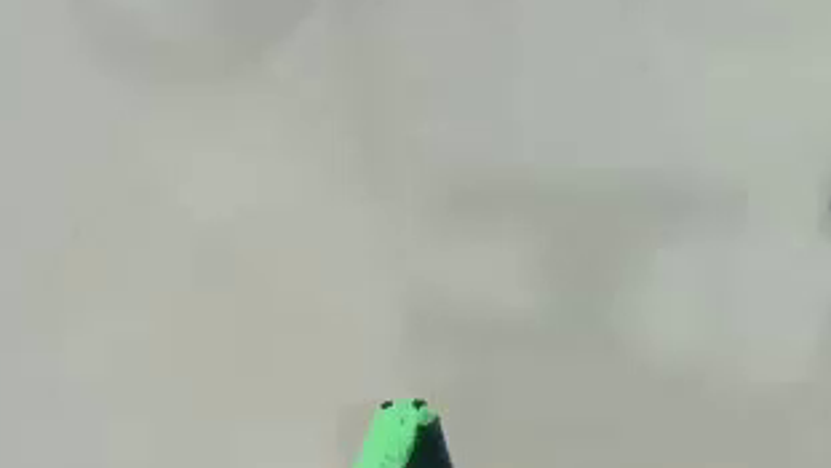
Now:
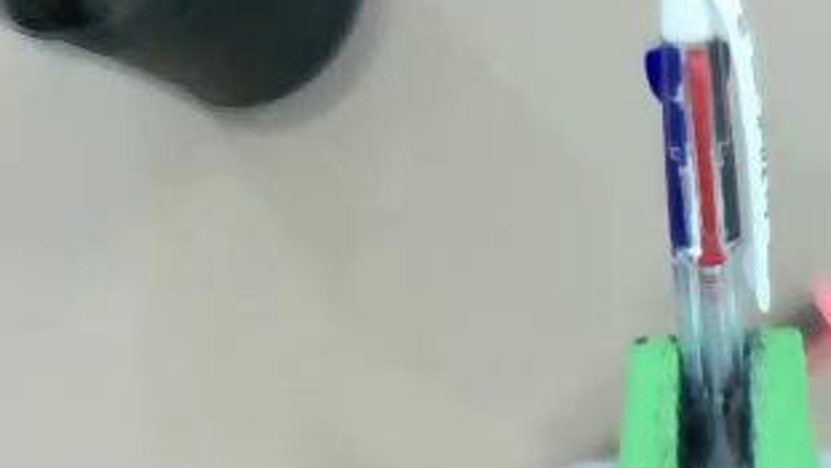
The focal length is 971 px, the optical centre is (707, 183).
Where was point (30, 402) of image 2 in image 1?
[212, 275]
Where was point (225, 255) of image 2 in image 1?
out of view
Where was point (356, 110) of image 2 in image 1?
out of view
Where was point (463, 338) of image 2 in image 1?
out of view
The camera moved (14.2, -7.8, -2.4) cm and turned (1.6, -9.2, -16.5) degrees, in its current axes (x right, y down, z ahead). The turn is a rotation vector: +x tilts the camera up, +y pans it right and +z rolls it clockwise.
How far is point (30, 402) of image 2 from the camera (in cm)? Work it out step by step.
Same point in image 1: (212, 275)
Lens distortion: too large to triangulate
Depth: about 27.5 cm
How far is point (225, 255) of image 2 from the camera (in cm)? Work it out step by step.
Same point in image 1: out of view, so can't triangulate
Depth: about 28.0 cm
